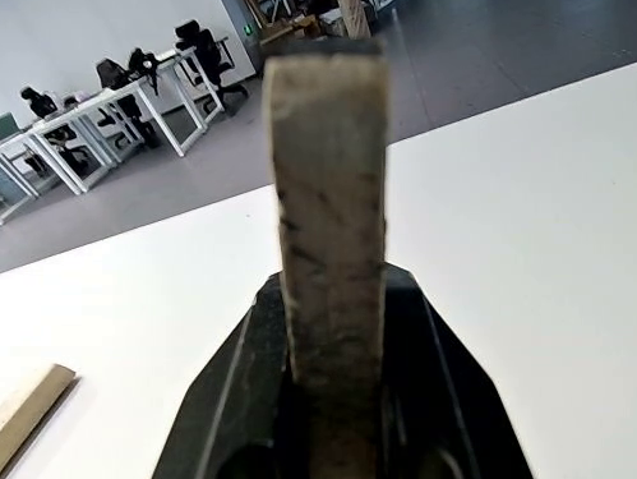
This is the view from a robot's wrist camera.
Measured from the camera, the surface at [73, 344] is 36.0cm away.
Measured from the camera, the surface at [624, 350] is 16.0cm away.
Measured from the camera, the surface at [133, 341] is 32.4cm away.
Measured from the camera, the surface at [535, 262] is 21.6cm away.
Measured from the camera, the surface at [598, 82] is 33.6cm away.
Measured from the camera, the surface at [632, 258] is 19.3cm away.
